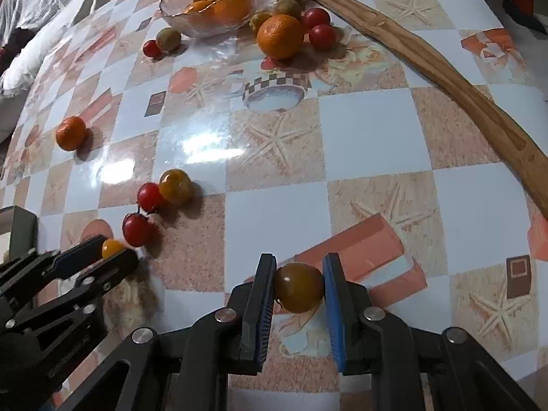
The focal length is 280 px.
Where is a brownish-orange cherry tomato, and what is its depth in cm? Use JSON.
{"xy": [299, 287], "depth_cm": 10.0}
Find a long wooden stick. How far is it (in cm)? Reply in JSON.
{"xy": [439, 67], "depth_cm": 16.2}
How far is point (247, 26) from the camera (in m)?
0.23
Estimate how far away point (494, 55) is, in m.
0.17
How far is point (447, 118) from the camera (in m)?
0.16
